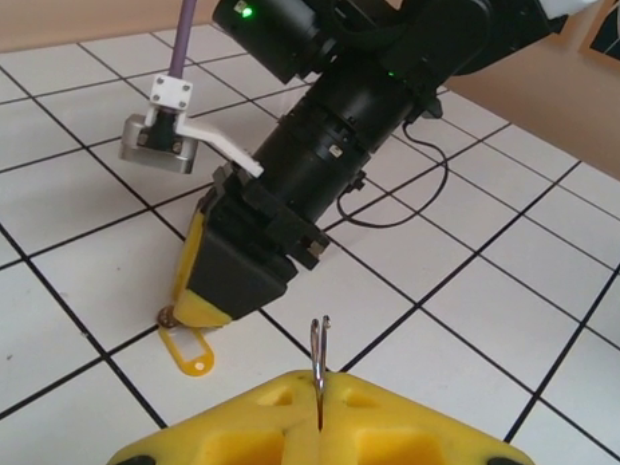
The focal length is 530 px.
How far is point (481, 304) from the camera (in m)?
0.42
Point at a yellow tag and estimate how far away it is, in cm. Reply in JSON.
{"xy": [186, 345], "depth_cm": 33.2}
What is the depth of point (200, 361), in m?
0.33
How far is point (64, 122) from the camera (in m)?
0.49
